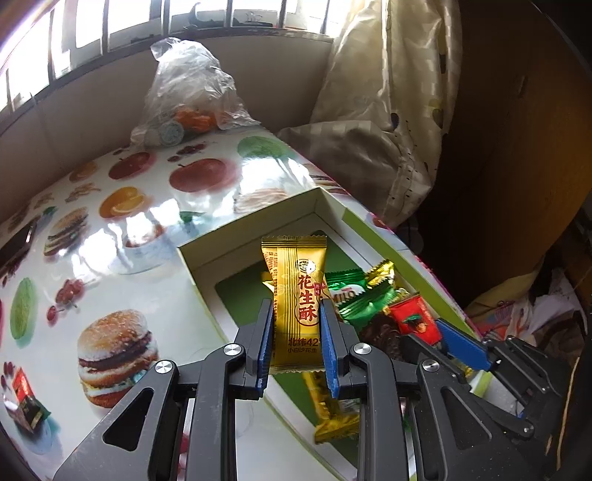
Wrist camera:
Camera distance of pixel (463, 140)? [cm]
Around 53.6 centimetres.
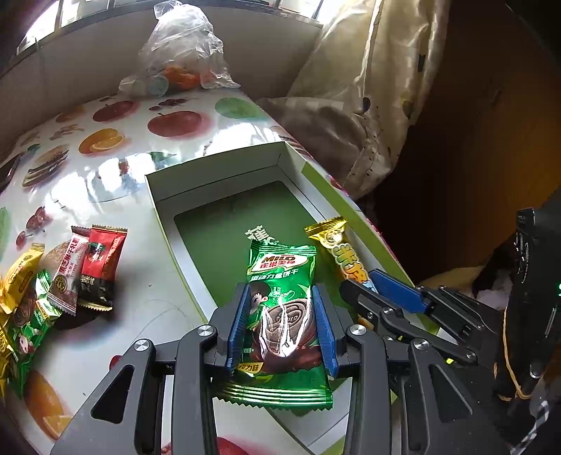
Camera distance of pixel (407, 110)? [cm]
Around 42.4 centimetres.
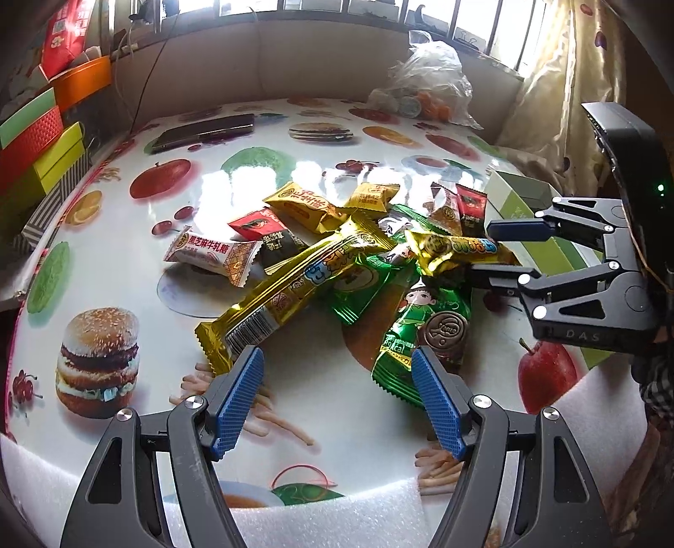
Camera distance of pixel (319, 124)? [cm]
Around 34.9 centimetres.
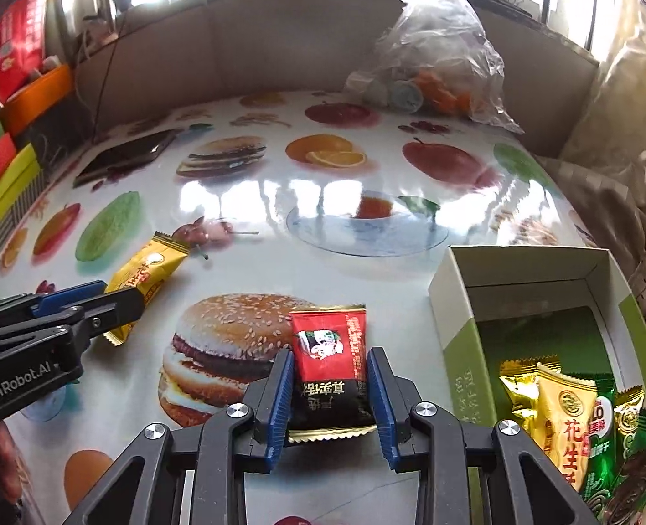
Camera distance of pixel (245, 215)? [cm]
Around 19.7 centimetres.
